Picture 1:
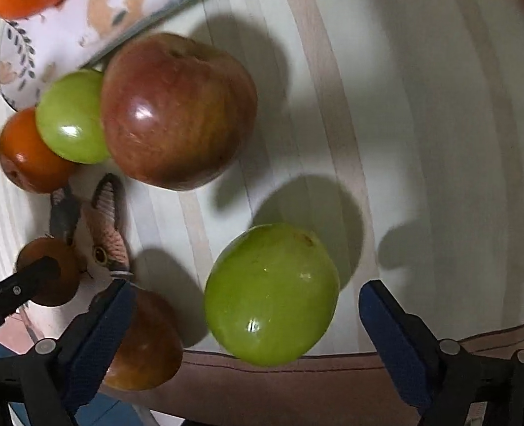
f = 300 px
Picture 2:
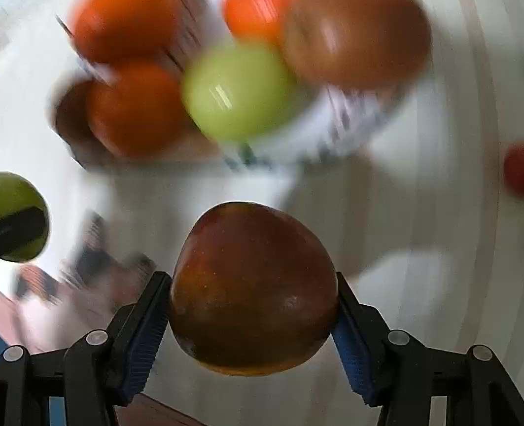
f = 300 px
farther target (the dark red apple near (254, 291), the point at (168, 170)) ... the point at (168, 170)
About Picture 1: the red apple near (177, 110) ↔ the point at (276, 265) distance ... 6.2 cm
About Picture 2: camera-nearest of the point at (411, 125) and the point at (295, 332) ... the point at (295, 332)
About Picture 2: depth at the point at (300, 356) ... 8.3 cm
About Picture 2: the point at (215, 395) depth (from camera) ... 18.0 cm
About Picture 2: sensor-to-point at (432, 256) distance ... 14.0 cm
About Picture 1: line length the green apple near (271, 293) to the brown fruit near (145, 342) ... 8.0 cm
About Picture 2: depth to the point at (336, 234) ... 15.8 cm
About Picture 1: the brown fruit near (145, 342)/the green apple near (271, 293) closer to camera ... the green apple
